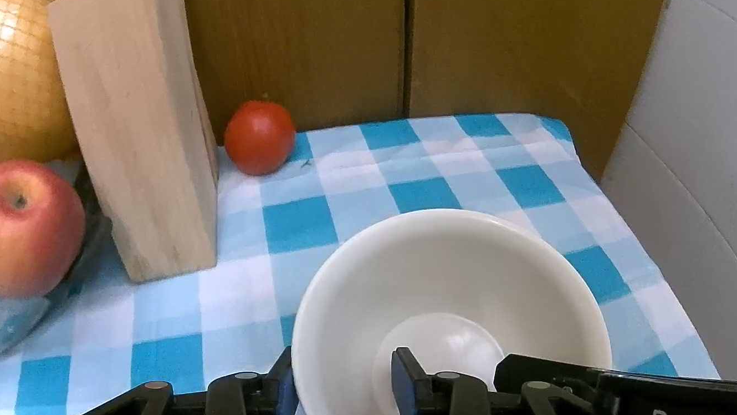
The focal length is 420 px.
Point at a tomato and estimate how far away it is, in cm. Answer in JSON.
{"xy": [259, 137], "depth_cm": 33.6}
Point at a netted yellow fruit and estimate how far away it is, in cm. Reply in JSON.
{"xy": [19, 120], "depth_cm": 19.1}
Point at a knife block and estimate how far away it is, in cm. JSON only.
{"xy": [120, 34], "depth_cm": 18.6}
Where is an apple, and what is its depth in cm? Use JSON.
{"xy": [21, 217], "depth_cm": 15.9}
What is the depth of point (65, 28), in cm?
17.1
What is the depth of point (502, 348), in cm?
16.4
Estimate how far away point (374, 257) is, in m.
0.153
